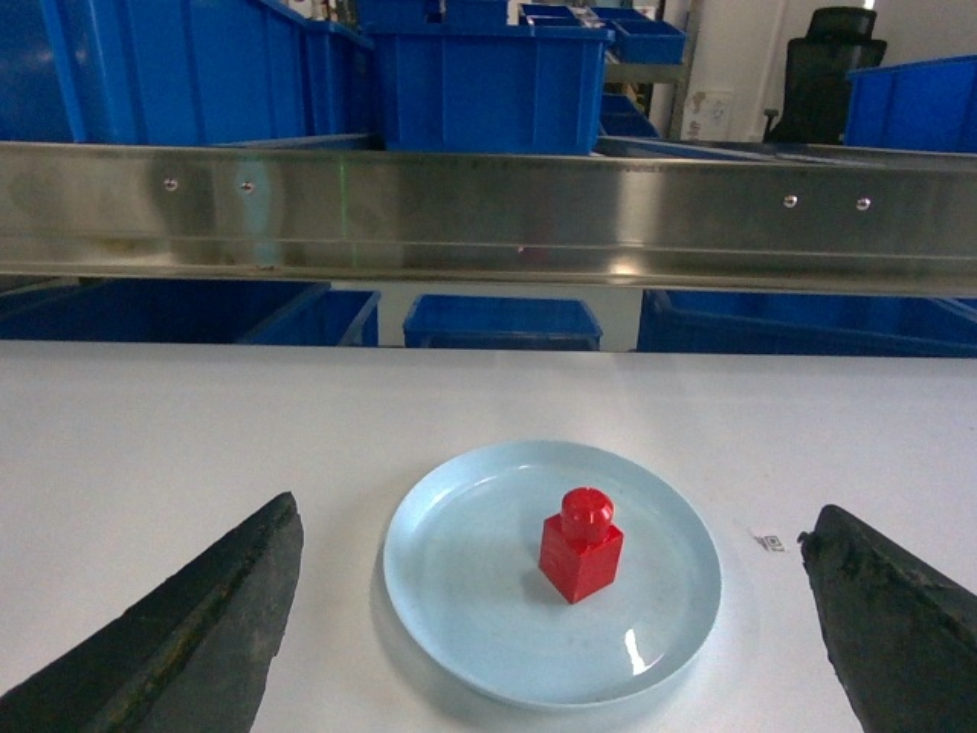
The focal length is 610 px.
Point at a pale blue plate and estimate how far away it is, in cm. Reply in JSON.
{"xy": [469, 591], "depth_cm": 32.7}
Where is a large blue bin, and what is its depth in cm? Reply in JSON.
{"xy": [683, 321], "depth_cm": 76.8}
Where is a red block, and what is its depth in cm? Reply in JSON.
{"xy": [582, 542], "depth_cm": 30.4}
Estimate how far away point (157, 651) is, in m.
0.065
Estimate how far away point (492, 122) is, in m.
0.892
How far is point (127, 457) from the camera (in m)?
0.418
